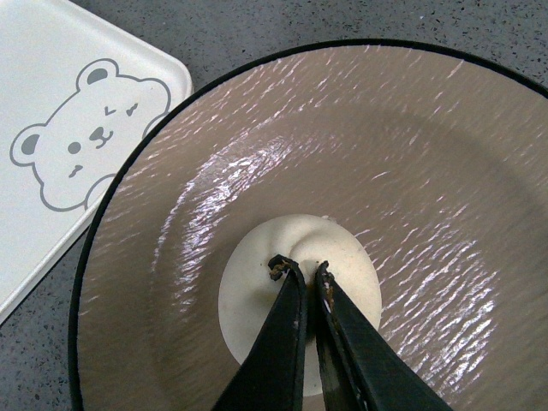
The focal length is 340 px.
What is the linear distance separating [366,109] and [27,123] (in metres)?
0.248

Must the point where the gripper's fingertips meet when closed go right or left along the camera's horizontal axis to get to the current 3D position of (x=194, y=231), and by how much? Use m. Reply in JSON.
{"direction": "left", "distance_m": 0.047}

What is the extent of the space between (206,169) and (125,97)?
123mm

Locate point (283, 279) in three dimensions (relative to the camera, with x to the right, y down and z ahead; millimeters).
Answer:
(3, 20, 98)

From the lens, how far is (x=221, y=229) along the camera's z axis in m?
0.166

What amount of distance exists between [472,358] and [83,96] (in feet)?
0.943

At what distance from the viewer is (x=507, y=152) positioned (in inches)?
5.45

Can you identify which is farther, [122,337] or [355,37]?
[355,37]

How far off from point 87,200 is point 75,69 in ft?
0.396

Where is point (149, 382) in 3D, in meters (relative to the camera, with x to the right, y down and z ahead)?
(-0.049, 0.068, 0.135)

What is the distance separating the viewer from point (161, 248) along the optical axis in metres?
0.159

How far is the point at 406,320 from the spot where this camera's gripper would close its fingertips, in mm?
57

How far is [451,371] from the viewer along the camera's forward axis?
123 millimetres

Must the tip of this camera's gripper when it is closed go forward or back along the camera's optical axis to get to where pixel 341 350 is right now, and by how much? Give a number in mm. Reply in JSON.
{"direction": "back", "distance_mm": 33}

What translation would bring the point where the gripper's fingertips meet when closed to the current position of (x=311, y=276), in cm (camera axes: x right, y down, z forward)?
(0.1, -0.3, -0.9)

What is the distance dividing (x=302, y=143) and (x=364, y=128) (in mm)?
30

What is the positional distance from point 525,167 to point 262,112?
0.115 metres

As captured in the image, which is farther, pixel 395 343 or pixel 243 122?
pixel 243 122

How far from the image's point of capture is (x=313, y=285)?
0.090m

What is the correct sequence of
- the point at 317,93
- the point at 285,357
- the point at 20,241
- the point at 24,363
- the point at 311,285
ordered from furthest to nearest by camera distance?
the point at 20,241
the point at 24,363
the point at 317,93
the point at 311,285
the point at 285,357

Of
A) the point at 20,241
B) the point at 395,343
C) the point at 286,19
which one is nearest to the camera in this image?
the point at 395,343

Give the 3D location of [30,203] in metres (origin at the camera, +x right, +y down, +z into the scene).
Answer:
(-0.163, -0.005, 0.226)

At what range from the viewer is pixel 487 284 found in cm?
13.3

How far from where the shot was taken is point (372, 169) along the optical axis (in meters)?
0.161

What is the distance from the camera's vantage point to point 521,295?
12.7cm

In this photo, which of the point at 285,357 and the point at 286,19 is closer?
the point at 285,357

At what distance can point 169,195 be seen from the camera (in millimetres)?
162
